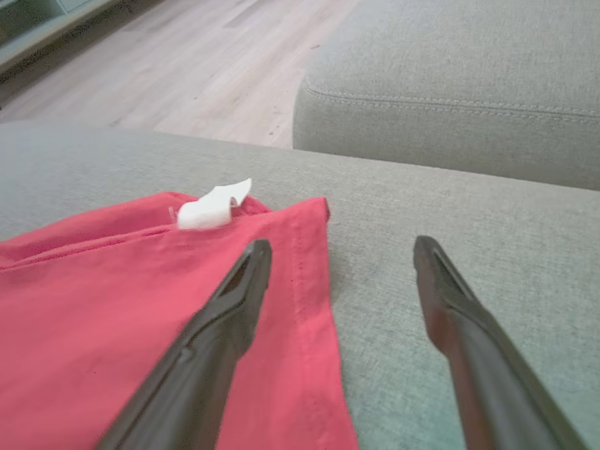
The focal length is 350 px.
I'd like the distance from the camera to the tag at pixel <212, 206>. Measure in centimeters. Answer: Its depth is about 17.2 centimeters.
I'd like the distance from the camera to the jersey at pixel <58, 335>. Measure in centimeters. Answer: Its depth is about 14.4 centimeters.
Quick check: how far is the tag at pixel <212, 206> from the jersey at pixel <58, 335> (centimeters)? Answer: About 8.3 centimeters, straight-line.
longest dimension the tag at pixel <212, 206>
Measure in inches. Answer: About 1.4 inches.
